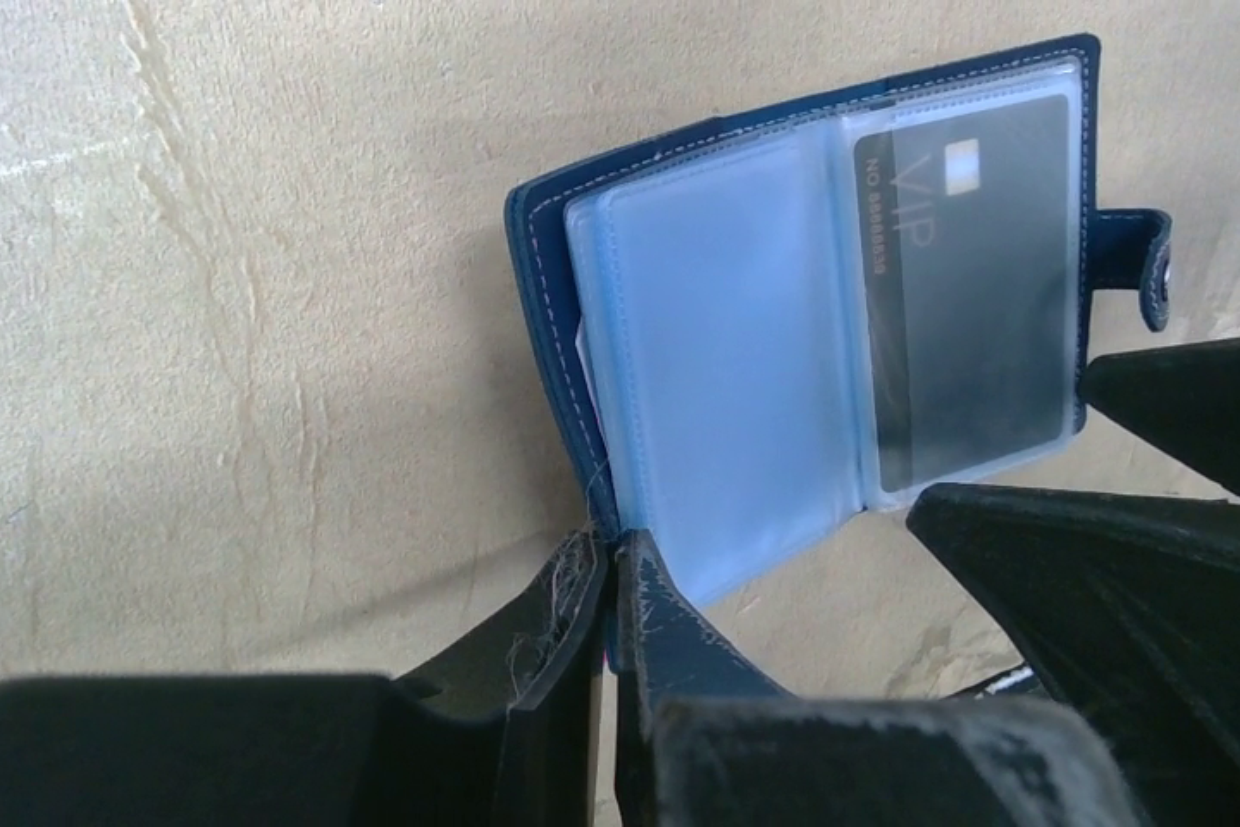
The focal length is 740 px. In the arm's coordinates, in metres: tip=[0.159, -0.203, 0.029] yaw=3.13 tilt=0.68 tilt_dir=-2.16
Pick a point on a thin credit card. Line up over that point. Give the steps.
Thin credit card: pixel (967, 236)
Spot straight below the gripper: (580, 509)
Offset right in the image ≈ 0.083 m
Offset up in the image ≈ 0.059 m
Image right, in the arm's axes = (cos(yaw), sin(yaw)) = (cos(3.13), sin(3.13)) = (-1.000, 0.012)
Image up, in the arm's axes = (-sin(yaw), cos(yaw)) = (-0.012, -1.000)
Move = offset right × image right + offset up × image up = 0.083 × (-1.000, 0.012) + 0.059 × (-0.012, -1.000) = (-0.084, -0.058) m
Goal = tip + move = (0.159, -0.203) + (-0.084, -0.058) = (0.075, -0.261) m
Length of the move = √((-0.084)² + (-0.058)²) = 0.102 m
Lined up before moving (within 0.02 m)? 0.102 ≥ 0.02, so no
